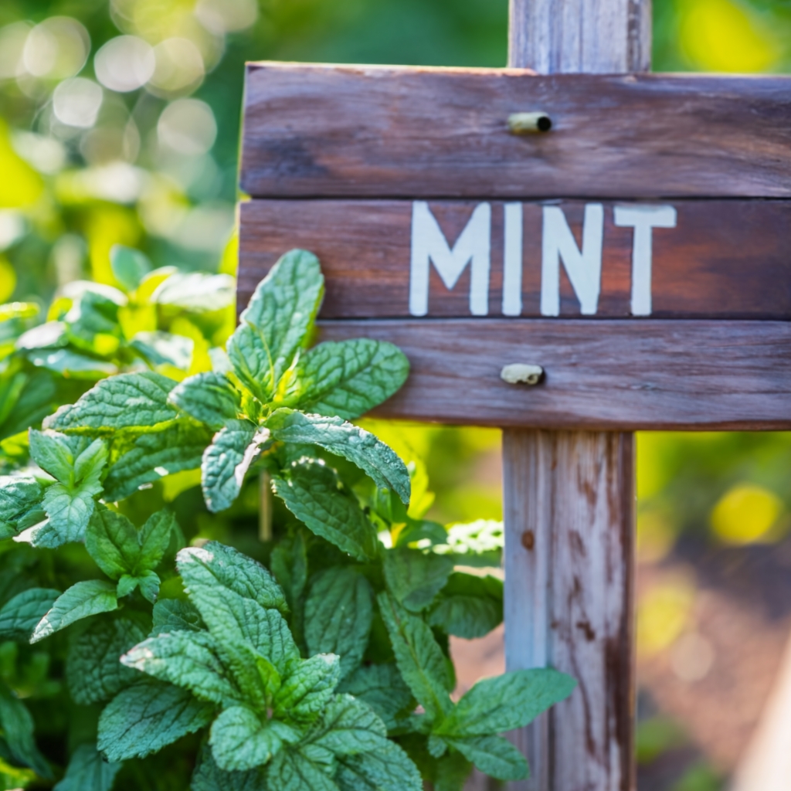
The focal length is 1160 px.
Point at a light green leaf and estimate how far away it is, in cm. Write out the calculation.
Location: (276, 323)
Endpoints: (247, 388), (308, 253)
Size in the image = sqrt((308 - 247)^2 + (388 - 253)^2) = 148 px
Actual size: about 5.2 cm
Distance = focal length * actual size / size in the image = 1160 * 5.2 / 148 = 40.8 cm
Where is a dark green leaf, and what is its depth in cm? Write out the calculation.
Location: (149, 720)
Endpoints: (99, 735), (210, 704)
Size in the image = sqrt((210 - 99)^2 + (735 - 704)^2) = 115 px
Actual size: about 3.7 cm
Distance = focal length * actual size / size in the image = 1160 * 3.7 / 115 = 37.3 cm
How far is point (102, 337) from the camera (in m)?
0.458
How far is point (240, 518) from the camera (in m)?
0.489
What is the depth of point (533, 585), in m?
0.441
